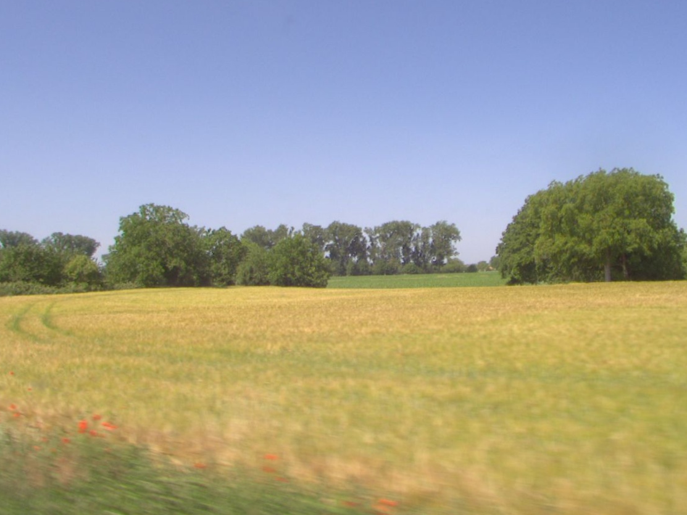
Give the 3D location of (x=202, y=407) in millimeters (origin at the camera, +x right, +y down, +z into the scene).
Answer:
(-2077, 2127, 8801)

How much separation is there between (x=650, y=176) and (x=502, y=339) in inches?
2932

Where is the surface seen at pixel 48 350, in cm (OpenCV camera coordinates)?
(-879, 266, 1790)

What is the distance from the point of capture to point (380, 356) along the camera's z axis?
1452 centimetres

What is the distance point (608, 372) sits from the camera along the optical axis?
11395 mm

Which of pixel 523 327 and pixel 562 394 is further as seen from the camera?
pixel 523 327

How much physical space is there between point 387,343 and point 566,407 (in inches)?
390

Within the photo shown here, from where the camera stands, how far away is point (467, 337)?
18.0 m

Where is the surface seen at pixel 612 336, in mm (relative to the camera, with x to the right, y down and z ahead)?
(7355, 2092, 16511)

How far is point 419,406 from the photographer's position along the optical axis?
8876 millimetres

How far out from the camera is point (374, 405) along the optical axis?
8631mm

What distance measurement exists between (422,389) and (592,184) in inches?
3065

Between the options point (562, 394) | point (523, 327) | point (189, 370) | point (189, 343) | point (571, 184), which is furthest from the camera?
point (571, 184)

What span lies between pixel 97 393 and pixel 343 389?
14.1 feet

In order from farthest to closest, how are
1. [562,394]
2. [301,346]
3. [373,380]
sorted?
[301,346] > [373,380] > [562,394]

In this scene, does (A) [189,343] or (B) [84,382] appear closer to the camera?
(B) [84,382]

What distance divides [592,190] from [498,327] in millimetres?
63756

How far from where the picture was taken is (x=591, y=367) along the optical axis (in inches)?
456

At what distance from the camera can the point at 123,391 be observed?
10.4 m

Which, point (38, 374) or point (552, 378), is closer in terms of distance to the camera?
point (552, 378)

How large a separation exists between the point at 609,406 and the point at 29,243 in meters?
83.7

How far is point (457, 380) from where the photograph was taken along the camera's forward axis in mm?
10456

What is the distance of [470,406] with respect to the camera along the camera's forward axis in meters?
8.23
